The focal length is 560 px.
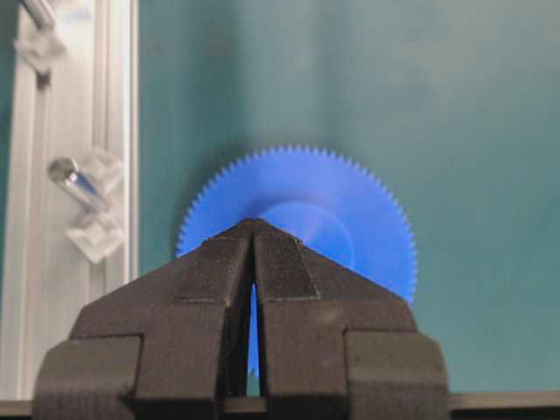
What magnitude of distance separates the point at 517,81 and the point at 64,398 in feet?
1.074

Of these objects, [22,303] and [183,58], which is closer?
[22,303]

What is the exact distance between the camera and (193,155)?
1.021 ft

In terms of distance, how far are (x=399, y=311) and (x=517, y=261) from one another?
0.771 feet

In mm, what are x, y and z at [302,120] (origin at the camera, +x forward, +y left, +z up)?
(320, -19, 49)

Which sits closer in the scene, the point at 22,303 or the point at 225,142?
the point at 22,303

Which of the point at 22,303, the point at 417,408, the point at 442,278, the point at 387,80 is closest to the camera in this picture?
the point at 417,408

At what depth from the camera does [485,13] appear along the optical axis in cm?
34.4

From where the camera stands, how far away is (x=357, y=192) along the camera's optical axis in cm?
29.4

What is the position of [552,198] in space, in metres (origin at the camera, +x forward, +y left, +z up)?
(0.311, -0.158, 0.005)

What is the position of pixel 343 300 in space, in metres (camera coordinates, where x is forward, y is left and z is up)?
(0.097, -0.013, -0.016)

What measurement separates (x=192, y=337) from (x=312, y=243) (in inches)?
7.51

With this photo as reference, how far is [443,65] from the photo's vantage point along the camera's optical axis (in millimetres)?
333

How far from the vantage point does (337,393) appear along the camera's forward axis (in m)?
0.077

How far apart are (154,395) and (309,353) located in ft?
0.080

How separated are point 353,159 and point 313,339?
234mm

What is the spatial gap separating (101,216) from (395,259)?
14.8 cm

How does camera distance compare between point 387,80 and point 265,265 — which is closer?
point 265,265

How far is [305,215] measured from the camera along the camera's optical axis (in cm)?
28.2

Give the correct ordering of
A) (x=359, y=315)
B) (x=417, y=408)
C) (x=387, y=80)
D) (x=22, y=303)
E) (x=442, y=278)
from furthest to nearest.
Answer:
(x=387, y=80), (x=442, y=278), (x=22, y=303), (x=359, y=315), (x=417, y=408)

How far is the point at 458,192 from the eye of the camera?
0.309m

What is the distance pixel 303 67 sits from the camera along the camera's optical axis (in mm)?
330

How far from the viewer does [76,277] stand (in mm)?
265
